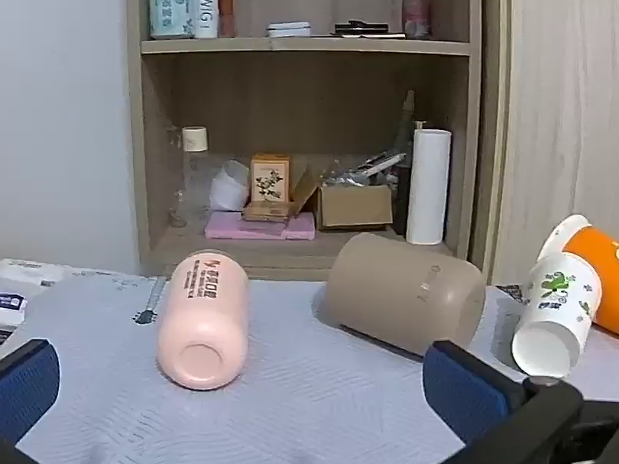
| the taupe metal cup at (403, 293) - width (cm) | 7.5 |
| breadth of the pink rounded bottle at (204, 314) (cm) | 5.7 |
| the taupe metal cup at (403, 293) distance from lens (cm) | 38.1 |
